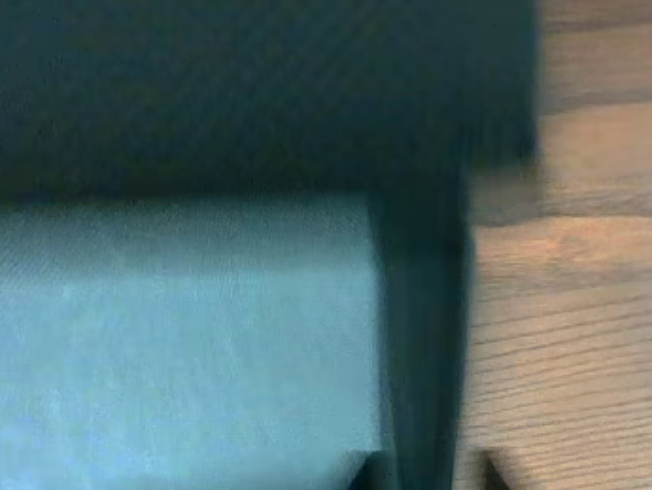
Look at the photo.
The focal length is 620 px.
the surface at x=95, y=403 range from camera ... 15.6 cm
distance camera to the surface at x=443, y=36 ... 11.8 cm
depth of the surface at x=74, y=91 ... 12.1 cm
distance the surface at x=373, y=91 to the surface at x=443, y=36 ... 1.7 cm
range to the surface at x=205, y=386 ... 15.5 cm
